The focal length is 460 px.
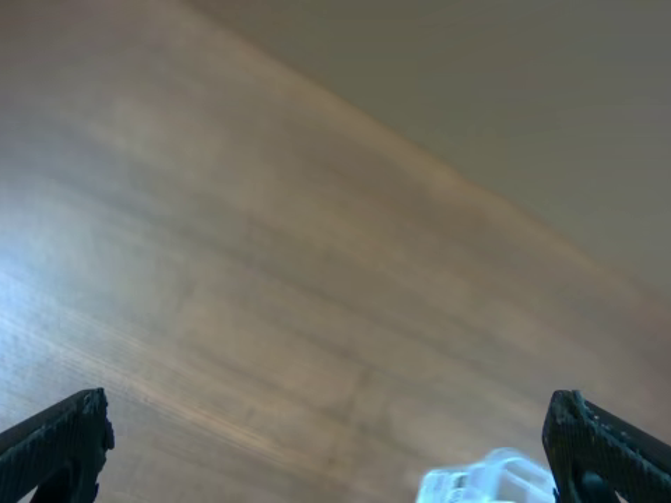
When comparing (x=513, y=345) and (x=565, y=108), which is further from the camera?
(x=513, y=345)

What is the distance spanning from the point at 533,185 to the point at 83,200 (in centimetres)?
47.5

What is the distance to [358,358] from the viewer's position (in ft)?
1.331

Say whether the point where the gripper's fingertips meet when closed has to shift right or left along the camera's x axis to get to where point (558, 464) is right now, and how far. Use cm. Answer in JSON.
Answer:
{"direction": "right", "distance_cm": 4.7}

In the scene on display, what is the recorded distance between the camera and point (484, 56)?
0.434m

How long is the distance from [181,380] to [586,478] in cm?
31.0

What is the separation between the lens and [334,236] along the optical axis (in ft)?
1.479

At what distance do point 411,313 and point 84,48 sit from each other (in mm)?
407

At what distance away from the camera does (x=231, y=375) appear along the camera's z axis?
35.7 cm

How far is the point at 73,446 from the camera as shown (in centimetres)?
8.2

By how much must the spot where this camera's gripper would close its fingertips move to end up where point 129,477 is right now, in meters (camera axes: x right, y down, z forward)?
(-0.137, 0.119, 0.207)

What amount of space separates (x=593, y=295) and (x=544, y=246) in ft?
0.283

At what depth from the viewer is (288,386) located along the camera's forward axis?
1.217 feet

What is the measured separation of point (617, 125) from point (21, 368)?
548 mm

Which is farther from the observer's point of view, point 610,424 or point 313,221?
point 313,221

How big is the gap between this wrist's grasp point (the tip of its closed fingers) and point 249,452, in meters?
0.277

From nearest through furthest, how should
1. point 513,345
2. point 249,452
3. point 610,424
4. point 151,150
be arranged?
point 610,424, point 249,452, point 151,150, point 513,345

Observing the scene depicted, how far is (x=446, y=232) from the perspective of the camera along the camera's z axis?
51.4 cm

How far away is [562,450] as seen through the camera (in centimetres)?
8.9

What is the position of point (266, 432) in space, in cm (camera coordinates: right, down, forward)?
(-5.3, 14.0, 34.9)

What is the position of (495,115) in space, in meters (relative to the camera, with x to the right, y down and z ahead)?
(0.169, -0.144, 0.481)

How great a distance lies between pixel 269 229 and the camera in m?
0.424

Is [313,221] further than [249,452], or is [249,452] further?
[313,221]

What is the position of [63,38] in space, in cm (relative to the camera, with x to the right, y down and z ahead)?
(-25.9, -20.3, 42.4)

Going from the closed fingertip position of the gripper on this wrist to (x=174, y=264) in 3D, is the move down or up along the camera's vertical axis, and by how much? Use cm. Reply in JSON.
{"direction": "up", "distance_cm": 2.3}

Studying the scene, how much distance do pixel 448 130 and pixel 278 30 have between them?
8.51 inches

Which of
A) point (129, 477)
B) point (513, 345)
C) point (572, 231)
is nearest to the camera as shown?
point (129, 477)
